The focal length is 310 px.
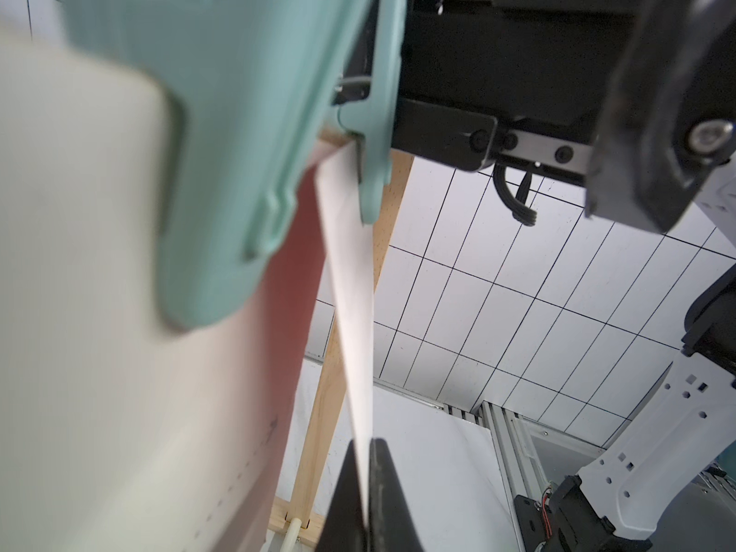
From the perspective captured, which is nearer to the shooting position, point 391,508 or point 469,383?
point 391,508

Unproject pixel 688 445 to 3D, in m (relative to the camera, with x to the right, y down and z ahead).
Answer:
(0.310, 0.154, 0.305)

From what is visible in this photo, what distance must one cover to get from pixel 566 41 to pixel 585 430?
777 millimetres

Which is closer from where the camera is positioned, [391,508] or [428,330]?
[391,508]

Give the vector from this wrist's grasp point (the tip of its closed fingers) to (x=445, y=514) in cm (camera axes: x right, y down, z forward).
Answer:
(11.1, 26.8, 34.8)

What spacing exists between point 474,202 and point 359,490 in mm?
525

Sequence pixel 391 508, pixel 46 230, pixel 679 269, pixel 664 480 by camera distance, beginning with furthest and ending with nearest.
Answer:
pixel 679 269
pixel 664 480
pixel 391 508
pixel 46 230

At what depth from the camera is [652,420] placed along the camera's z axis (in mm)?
324

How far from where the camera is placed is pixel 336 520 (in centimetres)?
6.3

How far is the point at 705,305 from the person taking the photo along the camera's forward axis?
1.002ft

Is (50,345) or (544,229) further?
(544,229)

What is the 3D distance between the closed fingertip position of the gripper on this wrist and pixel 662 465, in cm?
39.2

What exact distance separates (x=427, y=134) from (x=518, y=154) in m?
0.035

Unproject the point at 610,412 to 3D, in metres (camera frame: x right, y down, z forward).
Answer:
(0.488, 0.259, 0.636)

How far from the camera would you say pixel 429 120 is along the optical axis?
4.78 inches

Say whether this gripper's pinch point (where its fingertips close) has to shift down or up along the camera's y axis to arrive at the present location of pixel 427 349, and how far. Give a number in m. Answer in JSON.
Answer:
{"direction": "down", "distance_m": 0.093}

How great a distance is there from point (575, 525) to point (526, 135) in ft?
1.473

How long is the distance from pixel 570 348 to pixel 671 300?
174 millimetres

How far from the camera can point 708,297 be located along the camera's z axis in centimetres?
30.5

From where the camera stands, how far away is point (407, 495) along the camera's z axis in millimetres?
450

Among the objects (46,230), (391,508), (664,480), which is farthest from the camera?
(664,480)

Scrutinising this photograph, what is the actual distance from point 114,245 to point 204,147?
1.6 cm

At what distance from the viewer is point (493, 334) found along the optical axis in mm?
613

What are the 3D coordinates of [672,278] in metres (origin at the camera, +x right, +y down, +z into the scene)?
(0.512, 0.004, 0.533)

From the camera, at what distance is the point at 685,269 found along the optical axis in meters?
0.525

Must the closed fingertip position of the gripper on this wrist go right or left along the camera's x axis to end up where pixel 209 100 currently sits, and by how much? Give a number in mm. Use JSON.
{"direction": "left", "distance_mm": 18}

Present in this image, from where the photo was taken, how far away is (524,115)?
0.360 ft
